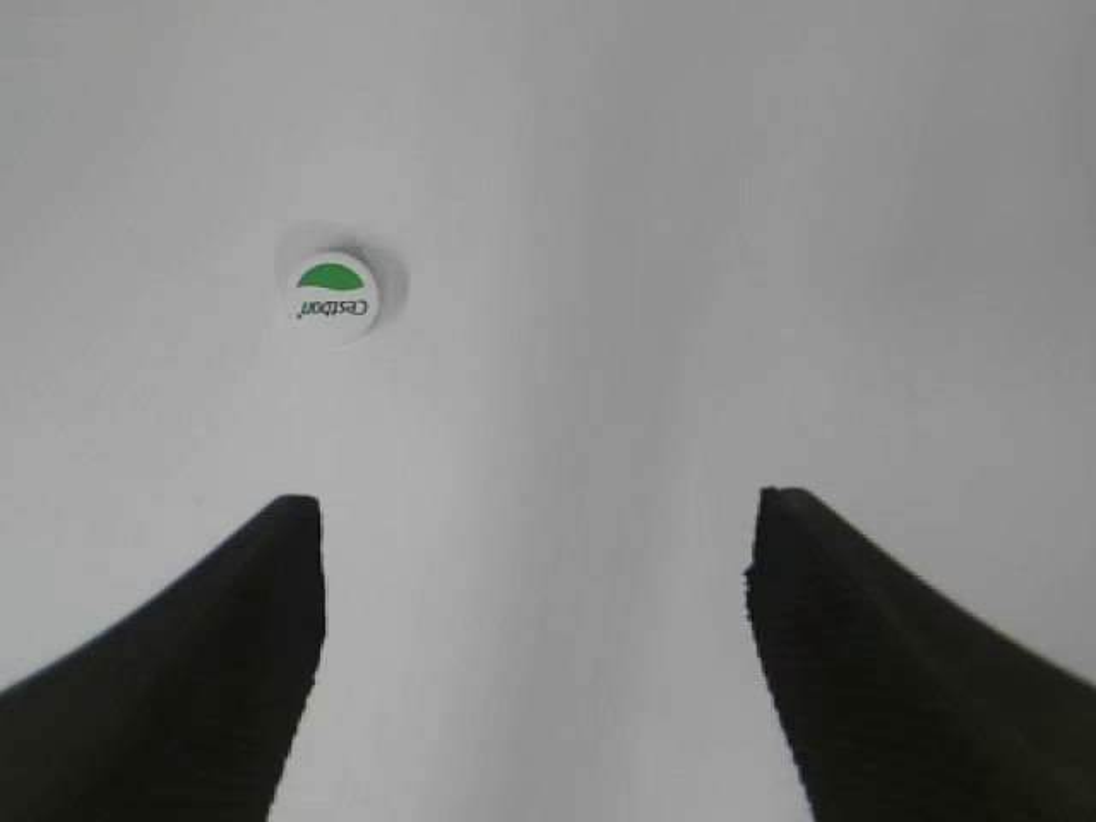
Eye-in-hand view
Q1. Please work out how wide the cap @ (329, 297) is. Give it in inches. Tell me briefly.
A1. Looks like 1.2 inches.

